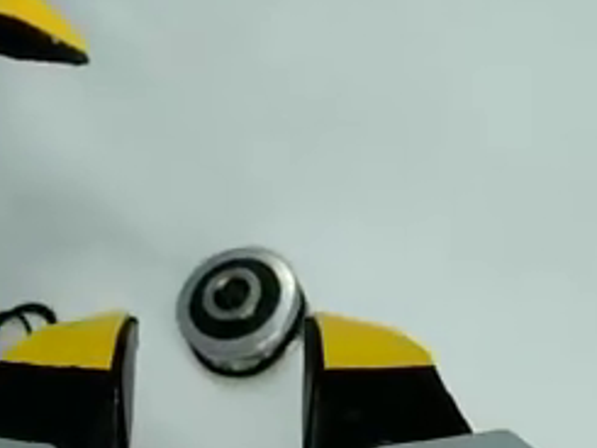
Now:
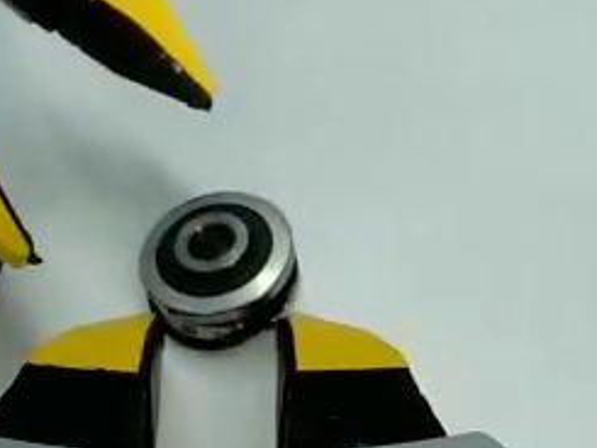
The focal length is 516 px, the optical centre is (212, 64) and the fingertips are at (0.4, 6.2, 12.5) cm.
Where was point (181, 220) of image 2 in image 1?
[205, 277]
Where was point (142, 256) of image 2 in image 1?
[178, 309]
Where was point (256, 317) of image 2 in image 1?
[277, 348]
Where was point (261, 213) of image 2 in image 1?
[268, 263]
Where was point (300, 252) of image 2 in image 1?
[305, 286]
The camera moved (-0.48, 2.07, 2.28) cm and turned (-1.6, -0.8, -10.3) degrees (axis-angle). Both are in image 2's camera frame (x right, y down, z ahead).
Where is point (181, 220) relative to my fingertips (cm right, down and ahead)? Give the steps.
In image 1: (205, 277)
Lens distortion: too large to triangulate
Depth ≈ 14.0 cm
Right of the camera ≈ -0.9 cm
Down from the camera ≈ 4.4 cm
Offset = (right, down, depth) - fingertips = (-0.9, 4.4, 14.0) - (0.4, 6.2, 12.5) = (-1.3, -1.8, 1.5) cm
Is that point where the fingertips would close? maybe
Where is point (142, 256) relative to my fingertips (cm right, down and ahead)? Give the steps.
In image 1: (178, 309)
Lens distortion: too large to triangulate
Depth ≈ 13.4 cm
Right of the camera ≈ -1.9 cm
Down from the camera ≈ 5.3 cm
Offset = (right, down, depth) - fingertips = (-1.9, 5.3, 13.4) - (0.4, 6.2, 12.5) = (-2.3, -0.9, 0.9) cm
Is that point where the fingertips would close? maybe
